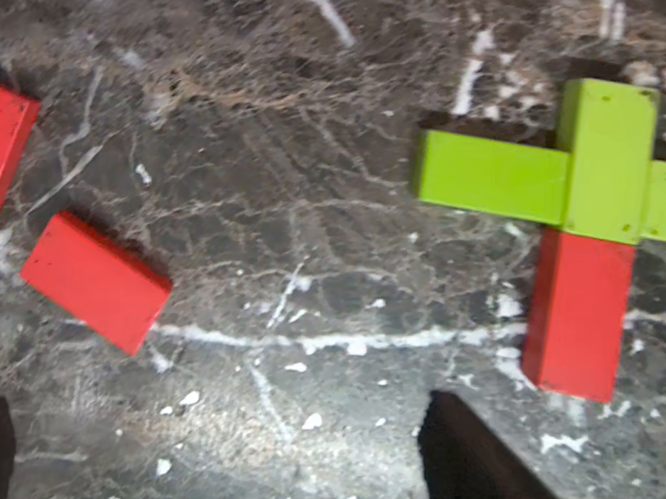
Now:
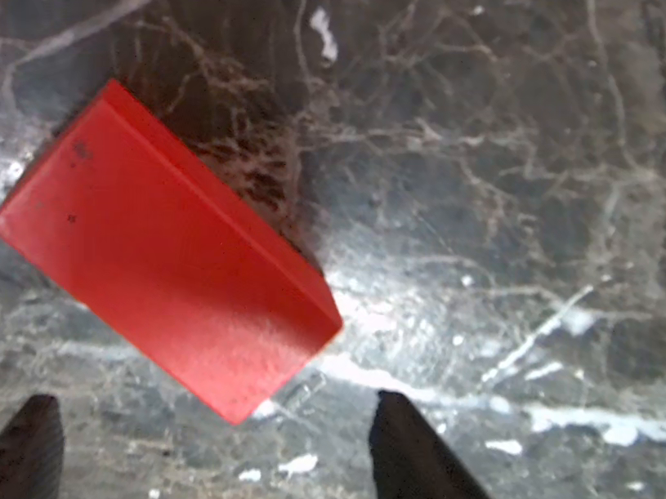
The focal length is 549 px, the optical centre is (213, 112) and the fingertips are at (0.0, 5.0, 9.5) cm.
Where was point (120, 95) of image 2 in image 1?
[69, 215]
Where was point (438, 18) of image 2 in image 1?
[186, 157]
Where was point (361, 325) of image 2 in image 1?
[197, 307]
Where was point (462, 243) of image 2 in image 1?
[230, 253]
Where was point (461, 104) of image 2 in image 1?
[207, 189]
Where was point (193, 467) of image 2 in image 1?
[135, 410]
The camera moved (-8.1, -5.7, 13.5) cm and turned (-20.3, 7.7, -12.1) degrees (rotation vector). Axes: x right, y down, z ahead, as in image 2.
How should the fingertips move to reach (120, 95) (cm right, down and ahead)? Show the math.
In image 1: (69, 215)
Lens distortion: small
Without the rotation = (69, 215) rotated by (20.3, -7.7, 12.1) degrees = (-13, -23)
Disparity in x = -13 - 120 = -133 px
Pixels from centre = -13 - 213 = -226 px
Depth = (focal length * move right - pixels from centre * move ahead) / disparity = (549 * (-8.1) - (-226) * 13.5) / (-133) = (-4446.9 - (-3051)) / (-133) = -1395.9 / (-133) = 10.5 cm
Right of the camera = (x - centre x) * depth / focal length = (120 - 213) * 10.5 / 549 = -1.8 cm
Down from the camera = (y - centre y) * depth / focal length = (95 - 112) * 10.5 / 549 = -0.3 cm
Offset = (right, down, depth) - fingertips = (-1.8, -0.3, 10.5) - (0.0, 5.0, 9.5) = (-1.8, -5.3, 1.0) cm
Is that point where the fingertips would close? no
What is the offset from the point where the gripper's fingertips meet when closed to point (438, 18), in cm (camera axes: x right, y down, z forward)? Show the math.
In image 1: (186, 157)
Lens distortion: small
Without the rotation = (186, 157) rotated by (20.3, -7.7, 12.1) degrees = (121, -57)
Disparity in x = 121 - 438 = -317 px
Pixels from centre = 121 - 213 = -92 px
Depth = (focal length * move right - pixels from centre * move ahead) / disparity = (549 * (-8.1) - (-92) * 13.5) / (-317) = (-4446.9 - (-1242)) / (-317) = -3204.9 / (-317) = 10.1 cm
Right of the camera = (x - centre x) * depth / focal length = (438 - 213) * 10.1 / 549 = 4.1 cm
Down from the camera = (y - centre y) * depth / focal length = (18 - 112) * 10.1 / 549 = -1.7 cm
Offset = (right, down, depth) - fingertips = (4.1, -1.7, 10.1) - (0.0, 5.0, 9.5) = (4.1, -6.7, 0.6) cm
Is that point where the fingertips would close? no
